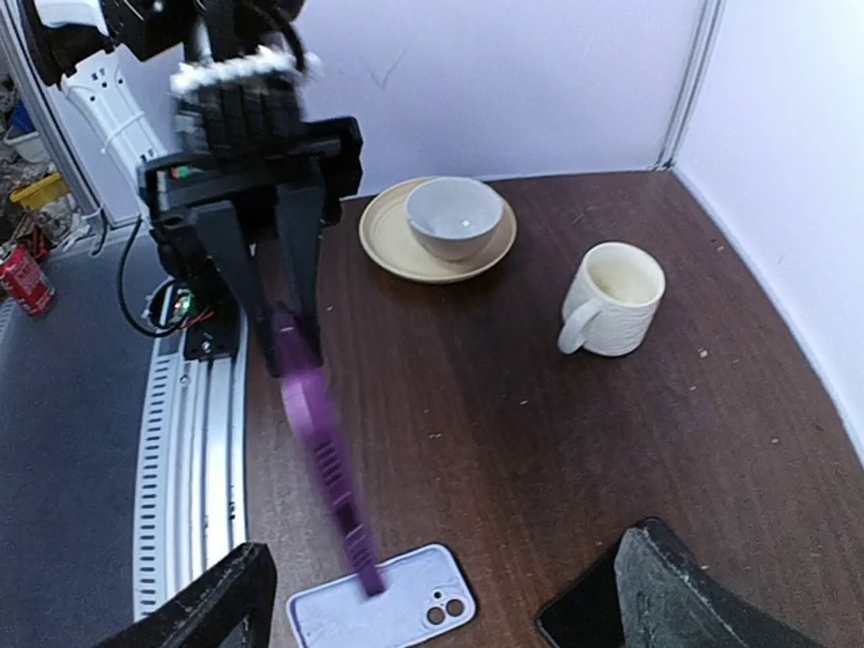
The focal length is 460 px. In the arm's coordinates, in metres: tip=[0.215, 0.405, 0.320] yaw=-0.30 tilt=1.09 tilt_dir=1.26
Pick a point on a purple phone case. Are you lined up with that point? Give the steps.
Purple phone case: at (311, 411)
Spot straight below the gripper: (444, 615)
Offset right in the image ≈ -0.052 m
Offset up in the image ≈ 0.067 m
Image right, in the arm's axes = (cos(yaw), sin(yaw)) = (cos(-0.30), sin(-0.30)) = (0.955, -0.296)
Image up, in the arm's axes = (-sin(yaw), cos(yaw)) = (0.296, 0.955)
Move = offset right × image right + offset up × image up = -0.052 × (0.955, -0.296) + 0.067 × (0.296, 0.955) = (-0.030, 0.079) m
New position = tip + move = (0.215, 0.405) + (-0.030, 0.079) = (0.185, 0.484) m
Length of the move = √((-0.030)² + 0.079²) = 0.085 m
Lined up (within 0.02 m)? 0.085 ≥ 0.02, so no
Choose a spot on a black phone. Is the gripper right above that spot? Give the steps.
Black phone: at (583, 620)
Spot straight below the gripper: (444, 615)
Offset right in the image ≈ 0.117 m
Offset up in the image ≈ -0.014 m
Image right, in the arm's axes = (cos(yaw), sin(yaw)) = (cos(-0.30), sin(-0.30)) = (0.955, -0.296)
Image up, in the arm's axes = (-sin(yaw), cos(yaw)) = (0.296, 0.955)
Move = offset right × image right + offset up × image up = 0.117 × (0.955, -0.296) + (-0.014) × (0.296, 0.955) = (0.108, -0.048) m
New position = tip + move = (0.215, 0.405) + (0.108, -0.048) = (0.323, 0.357) m
Length of the move = √(0.108² + (-0.048)²) = 0.118 m
Lined up (within 0.02 m)? 0.118 ≥ 0.02, so no
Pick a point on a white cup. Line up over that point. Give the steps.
White cup: at (598, 320)
Spot straight below the gripper: (444, 615)
Offset right in the image ≈ 0.161 m
Offset up in the image ≈ 0.265 m
Image right, in the arm's axes = (cos(yaw), sin(yaw)) = (cos(-0.30), sin(-0.30)) = (0.955, -0.296)
Image up, in the arm's axes = (-sin(yaw), cos(yaw)) = (0.296, 0.955)
Move = offset right × image right + offset up × image up = 0.161 × (0.955, -0.296) + 0.265 × (0.296, 0.955) = (0.232, 0.205) m
New position = tip + move = (0.215, 0.405) + (0.232, 0.205) = (0.447, 0.610) m
Length of the move = √(0.232² + 0.205²) = 0.310 m
Already lined up (within 0.02 m)? 0.310 ≥ 0.02, so no
